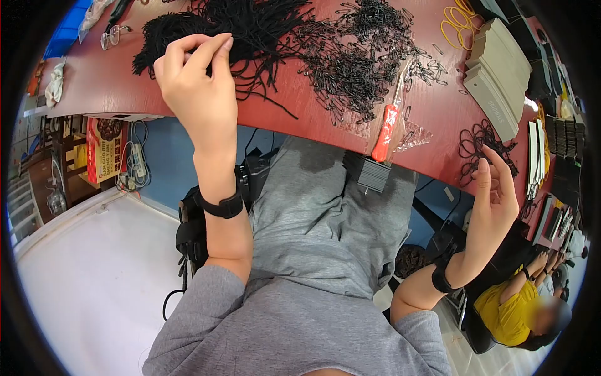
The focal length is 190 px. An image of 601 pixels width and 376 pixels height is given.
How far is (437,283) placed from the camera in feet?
0.691

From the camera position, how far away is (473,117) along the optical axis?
0.554ft

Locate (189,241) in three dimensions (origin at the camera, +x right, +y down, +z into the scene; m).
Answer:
(-0.186, 0.080, 0.273)

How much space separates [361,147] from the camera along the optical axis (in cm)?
19.8

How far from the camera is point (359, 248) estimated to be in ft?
1.355

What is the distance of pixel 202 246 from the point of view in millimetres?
290

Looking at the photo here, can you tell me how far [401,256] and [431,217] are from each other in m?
0.724

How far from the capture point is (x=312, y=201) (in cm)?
39.7

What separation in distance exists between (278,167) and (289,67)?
0.266 m

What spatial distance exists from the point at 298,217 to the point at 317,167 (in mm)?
113

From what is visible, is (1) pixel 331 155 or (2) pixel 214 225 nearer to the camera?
(2) pixel 214 225

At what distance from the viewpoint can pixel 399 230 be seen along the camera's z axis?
407 millimetres

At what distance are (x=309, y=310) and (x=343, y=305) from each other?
62 millimetres

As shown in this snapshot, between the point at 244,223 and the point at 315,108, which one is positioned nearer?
the point at 315,108

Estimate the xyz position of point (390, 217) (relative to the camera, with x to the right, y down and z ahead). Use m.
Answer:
(0.198, 0.055, 0.399)

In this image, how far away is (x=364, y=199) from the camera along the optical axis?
1.352 ft

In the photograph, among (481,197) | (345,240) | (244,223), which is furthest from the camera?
(345,240)

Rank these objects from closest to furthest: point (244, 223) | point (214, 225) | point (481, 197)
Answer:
point (481, 197), point (214, 225), point (244, 223)

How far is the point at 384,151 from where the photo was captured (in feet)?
0.637

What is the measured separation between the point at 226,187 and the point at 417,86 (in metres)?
0.250

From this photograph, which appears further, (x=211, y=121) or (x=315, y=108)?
(x=315, y=108)

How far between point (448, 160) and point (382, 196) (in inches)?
8.79

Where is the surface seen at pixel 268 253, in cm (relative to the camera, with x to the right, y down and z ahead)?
(-7.0, 12.7, 38.3)
